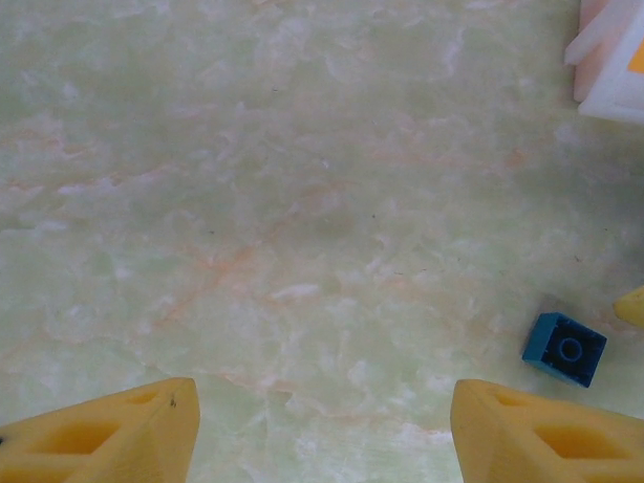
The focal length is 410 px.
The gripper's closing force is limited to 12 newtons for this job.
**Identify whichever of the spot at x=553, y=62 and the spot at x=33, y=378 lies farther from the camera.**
It's the spot at x=553, y=62.

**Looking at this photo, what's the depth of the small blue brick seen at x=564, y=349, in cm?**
24.3 cm.

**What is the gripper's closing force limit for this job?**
The closing force limit is 12 newtons.

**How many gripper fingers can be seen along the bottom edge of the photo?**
There are two gripper fingers.

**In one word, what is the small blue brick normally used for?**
Building

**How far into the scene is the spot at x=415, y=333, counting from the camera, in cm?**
The spot at x=415, y=333 sits about 25.6 cm away.

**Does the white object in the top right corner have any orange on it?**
Yes, it does.

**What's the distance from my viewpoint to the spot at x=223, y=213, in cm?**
Roughly 26.5 cm from the viewpoint.

